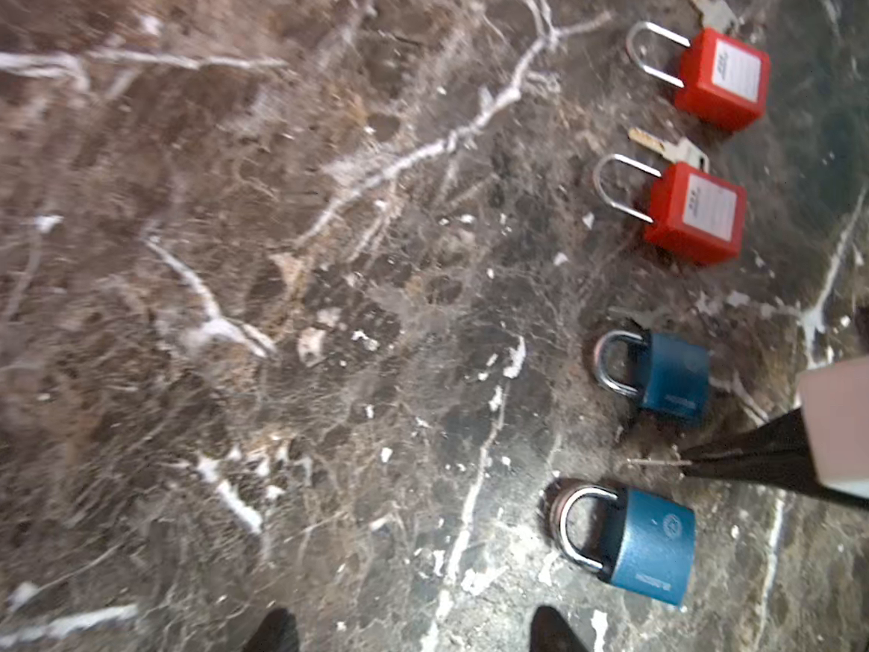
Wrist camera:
I need the actual distance from the red padlock at (x=725, y=71) to the blue padlock at (x=645, y=541), not the on-screen one. Answer in millimeters. No need to be exact. 246 mm
Check the length of the blue padlock at (x=645, y=541). Answer in millimeters. No need to be exact. 70 mm
What's the physical length of the red padlock at (x=725, y=71)? Answer in millimeters. No need to be exact. 86 mm
Of the key at (x=715, y=10) and the blue padlock at (x=645, y=541), which sits deeper in the scene? the key
